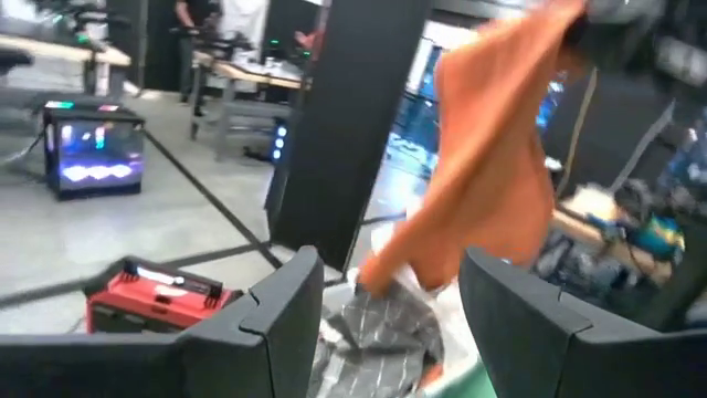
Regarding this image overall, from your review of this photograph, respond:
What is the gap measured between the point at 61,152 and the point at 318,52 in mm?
1681

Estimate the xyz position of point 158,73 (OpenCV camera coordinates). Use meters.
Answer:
(-2.469, -1.602, 4.407)

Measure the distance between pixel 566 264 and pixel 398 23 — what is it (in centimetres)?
201.8

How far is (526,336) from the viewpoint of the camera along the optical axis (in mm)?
70

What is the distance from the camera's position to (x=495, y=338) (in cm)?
8.2

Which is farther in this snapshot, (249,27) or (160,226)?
(249,27)

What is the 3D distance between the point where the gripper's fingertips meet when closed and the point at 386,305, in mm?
401

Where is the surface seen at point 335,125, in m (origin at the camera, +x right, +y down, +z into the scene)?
(-0.113, -0.396, 1.843)

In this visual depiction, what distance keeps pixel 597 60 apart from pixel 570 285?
265.5 cm

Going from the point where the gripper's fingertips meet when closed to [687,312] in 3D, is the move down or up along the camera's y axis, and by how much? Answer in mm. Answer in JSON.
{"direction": "down", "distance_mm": 154}

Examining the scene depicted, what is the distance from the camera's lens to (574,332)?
0.189 feet

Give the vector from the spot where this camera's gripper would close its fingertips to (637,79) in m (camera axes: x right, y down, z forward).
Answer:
(0.222, -0.121, 0.182)

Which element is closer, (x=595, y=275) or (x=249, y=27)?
(x=595, y=275)

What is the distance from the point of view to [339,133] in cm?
184.7

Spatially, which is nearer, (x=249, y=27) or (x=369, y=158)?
(x=369, y=158)

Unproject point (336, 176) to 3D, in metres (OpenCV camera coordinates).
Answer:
(-0.112, -0.140, 1.929)

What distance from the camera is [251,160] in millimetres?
3455

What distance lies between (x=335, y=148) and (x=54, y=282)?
4.663 feet

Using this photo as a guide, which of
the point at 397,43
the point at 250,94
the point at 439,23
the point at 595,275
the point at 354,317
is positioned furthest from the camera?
the point at 439,23

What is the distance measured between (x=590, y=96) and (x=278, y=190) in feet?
10.618

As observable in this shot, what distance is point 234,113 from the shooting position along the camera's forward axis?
10.232 feet

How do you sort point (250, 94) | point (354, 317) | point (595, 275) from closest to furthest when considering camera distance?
point (354, 317), point (595, 275), point (250, 94)

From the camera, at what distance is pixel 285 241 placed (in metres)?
2.176

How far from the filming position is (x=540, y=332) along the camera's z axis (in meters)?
0.065

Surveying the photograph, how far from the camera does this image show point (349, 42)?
66.72 inches

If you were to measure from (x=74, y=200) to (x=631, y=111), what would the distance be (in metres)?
4.448

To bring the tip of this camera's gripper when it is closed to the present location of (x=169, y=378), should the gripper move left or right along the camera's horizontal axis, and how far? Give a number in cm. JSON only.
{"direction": "left", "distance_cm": 2.9}
